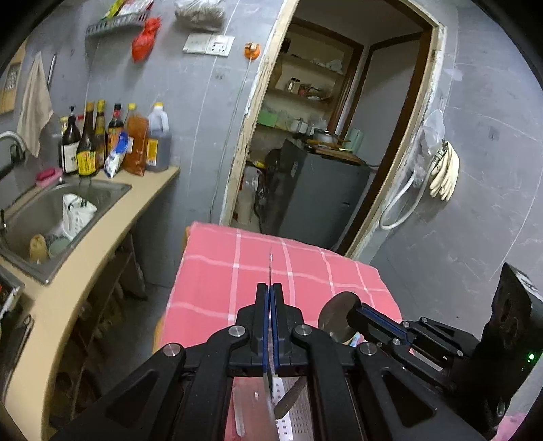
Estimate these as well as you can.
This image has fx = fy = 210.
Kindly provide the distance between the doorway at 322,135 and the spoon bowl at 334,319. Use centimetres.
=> 145.7
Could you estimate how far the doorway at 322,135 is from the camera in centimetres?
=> 133.6
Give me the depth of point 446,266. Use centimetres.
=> 59.2
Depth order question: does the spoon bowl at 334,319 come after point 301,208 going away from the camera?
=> no
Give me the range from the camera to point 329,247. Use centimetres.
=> 149.7
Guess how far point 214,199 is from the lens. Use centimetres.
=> 83.6
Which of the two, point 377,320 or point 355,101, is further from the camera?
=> point 355,101
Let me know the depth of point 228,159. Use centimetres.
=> 74.8
